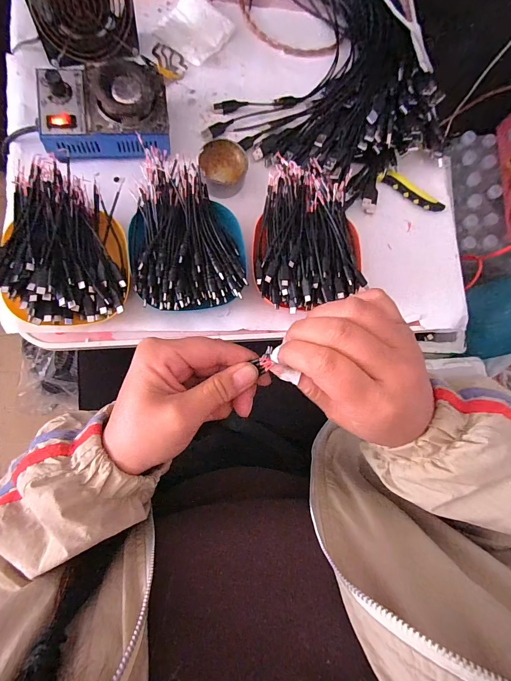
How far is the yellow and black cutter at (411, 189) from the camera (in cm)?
45.7
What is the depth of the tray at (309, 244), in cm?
40.7
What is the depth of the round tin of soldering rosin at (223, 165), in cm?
42.7
